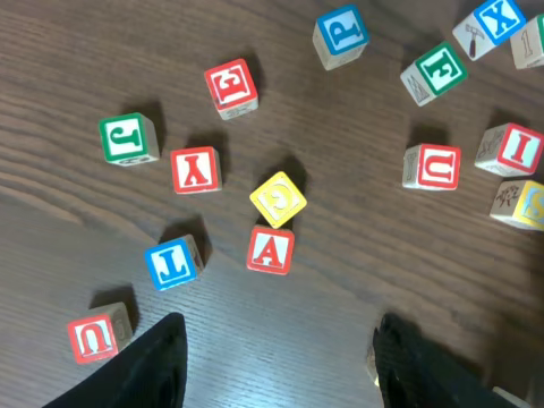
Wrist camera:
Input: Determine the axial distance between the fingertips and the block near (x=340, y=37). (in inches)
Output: approx. 8.4 in
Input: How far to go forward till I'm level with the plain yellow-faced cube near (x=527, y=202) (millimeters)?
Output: approx. 169 mm
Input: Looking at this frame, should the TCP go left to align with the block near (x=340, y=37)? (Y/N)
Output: N
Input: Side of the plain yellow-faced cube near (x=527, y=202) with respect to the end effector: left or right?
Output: right
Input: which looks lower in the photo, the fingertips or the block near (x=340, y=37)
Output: the fingertips
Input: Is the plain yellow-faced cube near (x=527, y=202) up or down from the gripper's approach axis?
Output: down
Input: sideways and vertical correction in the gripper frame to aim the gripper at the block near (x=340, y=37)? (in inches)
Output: right 1.7 in, up 2.5 in
